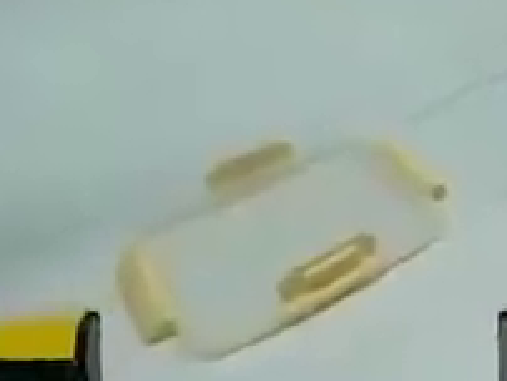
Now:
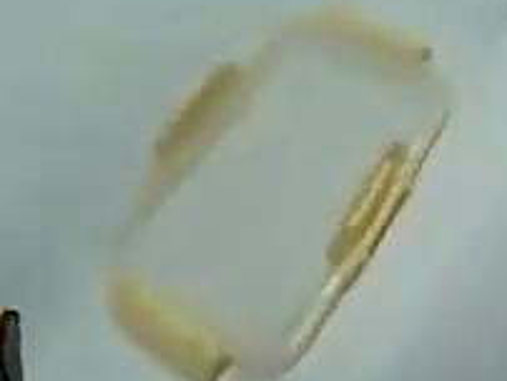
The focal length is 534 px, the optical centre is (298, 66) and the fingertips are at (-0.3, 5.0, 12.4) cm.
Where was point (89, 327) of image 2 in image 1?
[97, 277]
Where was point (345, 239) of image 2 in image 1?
[296, 284]
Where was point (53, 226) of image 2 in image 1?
[107, 205]
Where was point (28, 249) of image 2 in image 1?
[77, 215]
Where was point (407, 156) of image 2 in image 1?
[378, 252]
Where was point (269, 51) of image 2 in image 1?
[324, 152]
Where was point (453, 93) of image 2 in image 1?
[446, 228]
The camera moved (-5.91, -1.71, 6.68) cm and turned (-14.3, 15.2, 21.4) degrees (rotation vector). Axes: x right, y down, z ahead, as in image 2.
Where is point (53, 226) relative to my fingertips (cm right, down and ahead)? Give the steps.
Same point in image 1: (107, 205)
Lens distortion: too large to triangulate
Estimated depth ≈ 25.4 cm
Right of the camera ≈ -13.0 cm
Down from the camera ≈ 8.6 cm
From the fingertips = (right, down, depth) − fingertips = (-13.0, 8.6, 25.4) − (-0.3, 5.0, 12.4) = (-12.7, 3.6, 13.0) cm
Between the fingers? no
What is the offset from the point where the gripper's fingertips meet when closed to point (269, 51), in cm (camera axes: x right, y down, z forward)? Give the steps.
Same point in image 1: (324, 152)
Lens distortion: small
Without the rotation = (324, 152) rotated by (14.3, -15.2, -21.4) degrees = (189, 32)
Disparity in x = 189 − 269 = -80 px
Pixels from centre = 189 − 298 = -109 px
Depth = (focal length × move right − pixels from centre × move ahead) ÷ disparity = (534 × (-5.91) − (-109) × 6.68) ÷ (-80) = (-3155.94 − (-728.12)) ÷ (-80) = -2427.82 ÷ (-80) = 30.3 cm
Right of the camera = (x − centre x) × depth ÷ focal length = (269 − 298) × 30.3 ÷ 534 = -1.6 cm
Down from the camera = (y − centre y) × depth ÷ focal length = (51 − 66) × 30.3 ÷ 534 = -0.9 cm
From the fingertips = (right, down, depth) − fingertips = (-1.6, -0.9, 30.3) − (-0.3, 5.0, 12.4) = (-1.3, -5.9, 17.9) cm
Between the fingers? no
